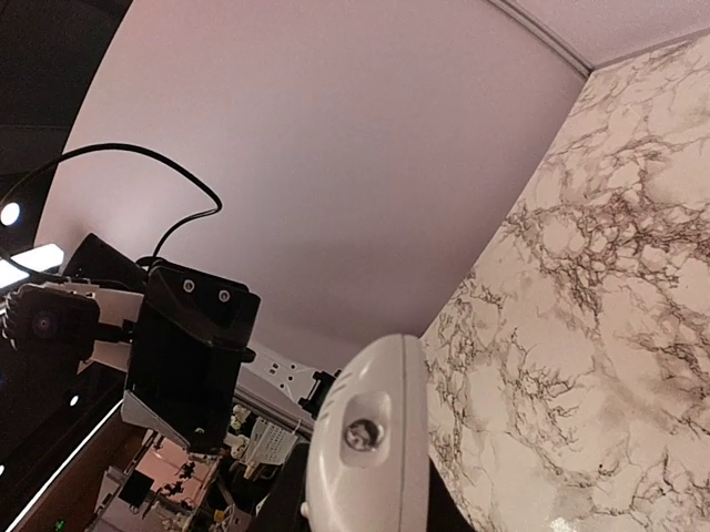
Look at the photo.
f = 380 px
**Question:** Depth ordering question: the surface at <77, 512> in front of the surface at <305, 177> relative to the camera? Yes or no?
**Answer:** No.

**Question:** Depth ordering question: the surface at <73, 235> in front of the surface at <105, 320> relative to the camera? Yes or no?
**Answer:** No.

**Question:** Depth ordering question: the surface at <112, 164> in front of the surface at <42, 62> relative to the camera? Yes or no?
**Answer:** Yes.

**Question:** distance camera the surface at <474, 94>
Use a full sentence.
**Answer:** In camera coordinates, the surface at <474, 94> has a depth of 0.669 meters.

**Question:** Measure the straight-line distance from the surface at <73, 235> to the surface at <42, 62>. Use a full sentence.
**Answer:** The distance separating the surface at <73, 235> and the surface at <42, 62> is roughly 2.210 meters.

